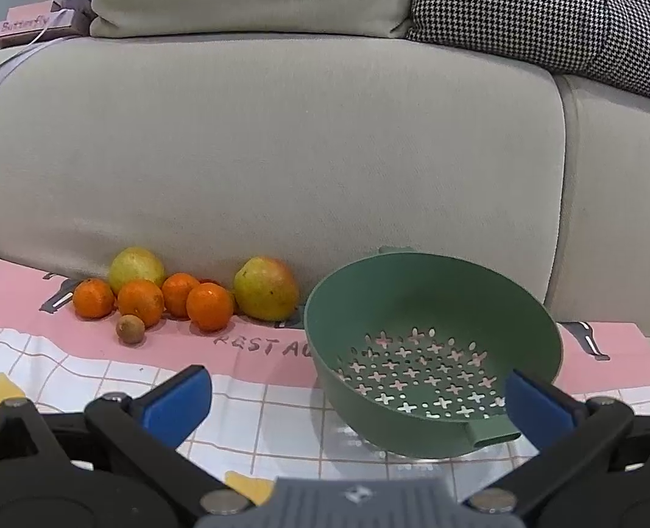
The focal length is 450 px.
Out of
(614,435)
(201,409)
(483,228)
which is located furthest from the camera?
(483,228)

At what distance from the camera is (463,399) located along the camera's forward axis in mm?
335

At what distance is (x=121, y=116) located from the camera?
18.69 inches

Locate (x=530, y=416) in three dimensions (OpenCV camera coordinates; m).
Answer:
(0.053, 0.040, 0.104)

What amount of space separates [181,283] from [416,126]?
0.970 feet

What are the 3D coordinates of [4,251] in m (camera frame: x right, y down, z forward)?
(-0.449, -0.016, 0.517)

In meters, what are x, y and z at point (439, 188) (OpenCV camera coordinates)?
(0.117, -0.078, 0.452)

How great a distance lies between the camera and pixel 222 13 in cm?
46.3

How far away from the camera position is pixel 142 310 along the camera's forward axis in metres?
0.43

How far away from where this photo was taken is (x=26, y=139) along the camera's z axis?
48.0 centimetres

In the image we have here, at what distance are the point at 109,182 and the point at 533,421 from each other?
0.49m

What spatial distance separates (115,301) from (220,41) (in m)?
0.31

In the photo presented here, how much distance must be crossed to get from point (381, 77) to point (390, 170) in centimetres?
10.6

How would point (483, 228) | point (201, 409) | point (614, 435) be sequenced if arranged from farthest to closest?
point (483, 228) → point (201, 409) → point (614, 435)

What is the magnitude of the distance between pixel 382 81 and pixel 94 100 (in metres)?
0.34

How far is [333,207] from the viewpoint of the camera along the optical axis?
45.5cm

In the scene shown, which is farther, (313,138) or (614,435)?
(313,138)

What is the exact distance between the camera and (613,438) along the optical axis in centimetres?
6.8

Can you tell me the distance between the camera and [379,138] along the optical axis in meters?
0.46

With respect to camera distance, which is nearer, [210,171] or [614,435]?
[614,435]

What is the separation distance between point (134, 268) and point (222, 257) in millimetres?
97

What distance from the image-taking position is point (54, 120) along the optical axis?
0.48m

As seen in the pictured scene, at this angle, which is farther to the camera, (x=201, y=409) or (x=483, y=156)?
(x=483, y=156)
